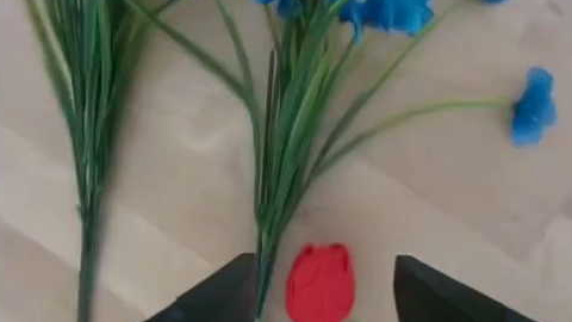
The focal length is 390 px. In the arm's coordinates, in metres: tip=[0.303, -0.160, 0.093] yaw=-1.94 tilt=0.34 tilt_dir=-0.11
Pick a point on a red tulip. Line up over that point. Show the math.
Red tulip: at (319, 286)
Going straight down, the gripper lands at: (327, 230)
Gap right in the image ≈ -0.003 m
Gap up in the image ≈ -0.025 m
Image right, in the arm's axes = (cos(yaw), sin(yaw)) = (cos(-1.94), sin(-1.94)) = (-0.361, -0.933)
Image up, in the arm's axes = (-sin(yaw), cos(yaw)) = (0.933, -0.361)
Move = gap right * image right + gap up * image up = -0.003 * (-0.361, -0.933) + (-0.025) * (0.933, -0.361) = (-0.022, 0.012) m
New position = tip + move = (0.303, -0.160) + (-0.022, 0.012) = (0.281, -0.148) m
Length of the move = sqrt((-0.022)^2 + 0.012^2) = 0.025 m
Lined up already (within 0.02 m)? 0.025 >= 0.02, so no
